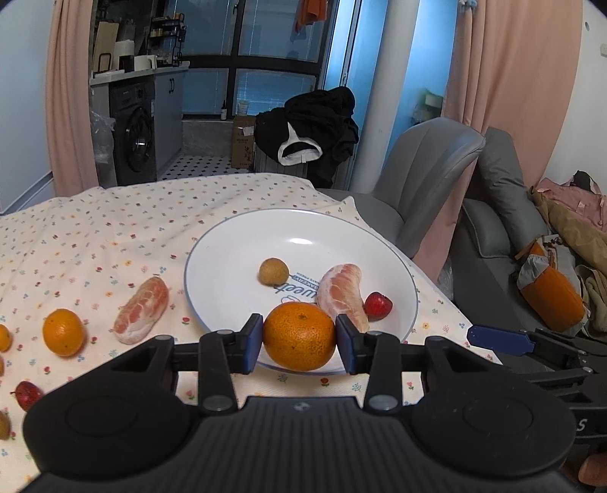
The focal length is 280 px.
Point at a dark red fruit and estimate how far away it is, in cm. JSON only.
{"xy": [378, 305], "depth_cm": 23.8}
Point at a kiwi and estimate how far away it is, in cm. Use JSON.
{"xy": [272, 269], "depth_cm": 26.2}
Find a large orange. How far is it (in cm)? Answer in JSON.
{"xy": [298, 331], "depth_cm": 13.3}
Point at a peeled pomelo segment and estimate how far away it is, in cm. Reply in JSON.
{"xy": [338, 295], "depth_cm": 24.5}
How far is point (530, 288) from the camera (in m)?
0.773
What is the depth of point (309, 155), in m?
1.105
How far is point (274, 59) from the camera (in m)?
2.144
